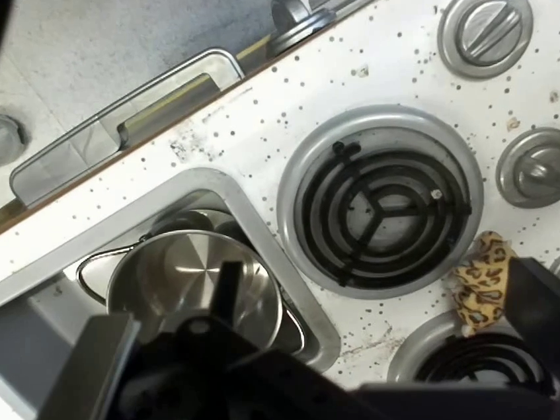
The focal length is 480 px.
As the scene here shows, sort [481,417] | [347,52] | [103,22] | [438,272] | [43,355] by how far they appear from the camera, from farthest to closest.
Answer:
[103,22]
[43,355]
[438,272]
[347,52]
[481,417]

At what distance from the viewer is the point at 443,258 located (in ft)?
1.092

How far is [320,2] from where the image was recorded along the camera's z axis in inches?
13.95

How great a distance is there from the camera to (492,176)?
0.323 meters

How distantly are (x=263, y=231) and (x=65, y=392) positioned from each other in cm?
24.8

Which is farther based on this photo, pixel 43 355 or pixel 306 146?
pixel 43 355

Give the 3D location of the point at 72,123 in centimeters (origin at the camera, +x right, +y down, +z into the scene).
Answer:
(-38.1, -15.9, 91.0)

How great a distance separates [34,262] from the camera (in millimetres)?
347

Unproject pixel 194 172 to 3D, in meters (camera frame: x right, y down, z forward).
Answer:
(-0.057, -0.024, 0.323)

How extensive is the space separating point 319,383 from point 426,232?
25.9cm

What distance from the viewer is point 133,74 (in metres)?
0.879

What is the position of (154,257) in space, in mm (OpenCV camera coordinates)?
(-102, 39, 398)

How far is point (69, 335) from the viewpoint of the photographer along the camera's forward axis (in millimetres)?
446

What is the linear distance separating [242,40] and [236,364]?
2.743ft

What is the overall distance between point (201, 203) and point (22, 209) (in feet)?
0.705

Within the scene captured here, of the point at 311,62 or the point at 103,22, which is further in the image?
the point at 103,22

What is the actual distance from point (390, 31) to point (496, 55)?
6.6cm

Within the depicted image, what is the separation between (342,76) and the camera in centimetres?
30.2

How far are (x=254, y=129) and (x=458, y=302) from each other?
0.184 metres

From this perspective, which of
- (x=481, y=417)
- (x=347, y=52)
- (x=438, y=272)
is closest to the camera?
(x=481, y=417)

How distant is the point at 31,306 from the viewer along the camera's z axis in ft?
1.423

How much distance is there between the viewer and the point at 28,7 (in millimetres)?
837
